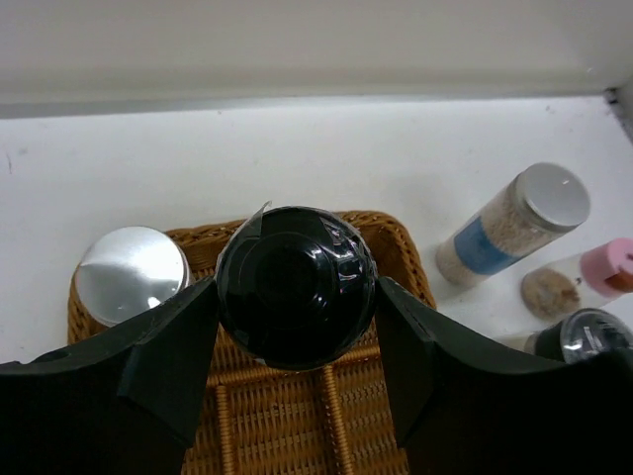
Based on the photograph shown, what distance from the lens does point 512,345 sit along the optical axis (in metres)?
0.336

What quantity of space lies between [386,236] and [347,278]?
0.817 feet

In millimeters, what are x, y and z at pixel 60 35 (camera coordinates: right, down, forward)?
(-247, -207, 379)

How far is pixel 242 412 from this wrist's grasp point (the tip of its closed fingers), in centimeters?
22.7

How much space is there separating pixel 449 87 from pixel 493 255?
0.304 metres

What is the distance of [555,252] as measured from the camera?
0.452 metres

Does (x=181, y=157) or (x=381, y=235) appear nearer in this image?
(x=381, y=235)

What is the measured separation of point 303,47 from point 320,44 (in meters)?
0.021

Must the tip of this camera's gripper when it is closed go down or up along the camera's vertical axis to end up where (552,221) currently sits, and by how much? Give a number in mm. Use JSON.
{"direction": "up", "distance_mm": 33}

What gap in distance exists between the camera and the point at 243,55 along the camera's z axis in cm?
43.9

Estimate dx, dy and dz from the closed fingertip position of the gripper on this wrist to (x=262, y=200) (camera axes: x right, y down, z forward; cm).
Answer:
(-4.6, -6.3, 27.4)

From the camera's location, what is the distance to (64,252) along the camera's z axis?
0.369 m

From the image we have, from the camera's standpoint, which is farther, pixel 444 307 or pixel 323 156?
pixel 323 156

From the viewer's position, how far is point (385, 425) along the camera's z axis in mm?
340

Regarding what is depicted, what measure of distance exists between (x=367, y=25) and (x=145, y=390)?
0.454 meters

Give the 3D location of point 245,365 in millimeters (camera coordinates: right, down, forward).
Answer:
(-56, 109, 342)

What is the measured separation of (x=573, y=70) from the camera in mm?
559

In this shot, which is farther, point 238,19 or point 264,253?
point 238,19

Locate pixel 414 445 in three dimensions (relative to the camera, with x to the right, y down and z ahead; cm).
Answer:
(2.5, 4.9, 9.2)

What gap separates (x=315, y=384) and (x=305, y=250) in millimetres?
252

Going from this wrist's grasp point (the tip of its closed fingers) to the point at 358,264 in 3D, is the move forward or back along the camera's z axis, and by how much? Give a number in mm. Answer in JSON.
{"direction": "back", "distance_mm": 19}

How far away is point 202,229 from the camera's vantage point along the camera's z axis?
33.4 cm

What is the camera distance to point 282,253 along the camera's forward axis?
0.416 ft

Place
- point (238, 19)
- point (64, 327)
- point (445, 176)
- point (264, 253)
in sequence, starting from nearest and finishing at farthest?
1. point (264, 253)
2. point (64, 327)
3. point (238, 19)
4. point (445, 176)

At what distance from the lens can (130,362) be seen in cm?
7.6

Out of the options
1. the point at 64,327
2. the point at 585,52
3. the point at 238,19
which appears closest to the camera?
the point at 64,327

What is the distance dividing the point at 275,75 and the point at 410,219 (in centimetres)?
24.2
